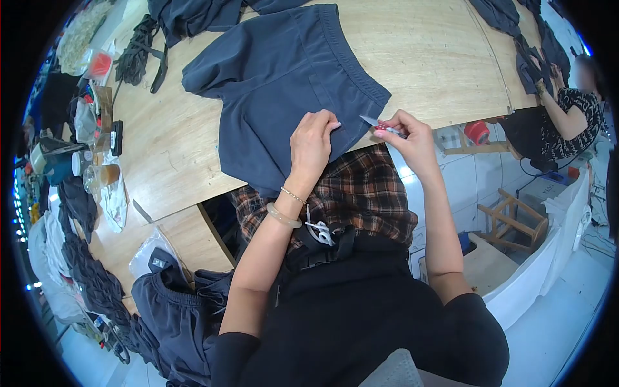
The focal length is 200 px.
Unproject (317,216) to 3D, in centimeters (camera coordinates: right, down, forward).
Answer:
(-0.3, 4.8, 41.0)

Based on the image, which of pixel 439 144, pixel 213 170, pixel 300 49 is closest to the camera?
pixel 300 49

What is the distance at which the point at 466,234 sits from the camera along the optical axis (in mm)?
1225

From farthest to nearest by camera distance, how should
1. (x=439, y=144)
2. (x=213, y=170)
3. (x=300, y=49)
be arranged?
(x=439, y=144) > (x=213, y=170) > (x=300, y=49)

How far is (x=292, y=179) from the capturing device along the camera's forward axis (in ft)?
1.06

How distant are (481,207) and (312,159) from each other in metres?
1.67

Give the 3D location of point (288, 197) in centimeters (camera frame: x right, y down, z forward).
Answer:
(-4.9, 0.7, 31.9)

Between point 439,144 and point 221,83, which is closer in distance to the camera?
point 221,83

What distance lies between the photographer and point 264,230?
309 mm

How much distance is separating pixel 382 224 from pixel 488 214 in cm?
162.3

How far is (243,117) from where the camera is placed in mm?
352

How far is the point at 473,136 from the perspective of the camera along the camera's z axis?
1.781 ft

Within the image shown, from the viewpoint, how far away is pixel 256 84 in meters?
0.33

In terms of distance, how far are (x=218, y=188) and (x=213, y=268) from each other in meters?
0.26

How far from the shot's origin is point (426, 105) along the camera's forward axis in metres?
0.36

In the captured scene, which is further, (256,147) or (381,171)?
(381,171)

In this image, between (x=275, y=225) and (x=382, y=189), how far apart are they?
232 millimetres

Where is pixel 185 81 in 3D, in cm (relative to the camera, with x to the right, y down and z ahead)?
(-26.3, -22.0, 27.5)

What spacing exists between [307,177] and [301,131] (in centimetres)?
7.4

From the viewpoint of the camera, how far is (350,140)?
1.169 feet

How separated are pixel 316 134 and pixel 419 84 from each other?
273mm

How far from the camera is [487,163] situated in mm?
1152

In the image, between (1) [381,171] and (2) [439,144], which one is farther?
(2) [439,144]
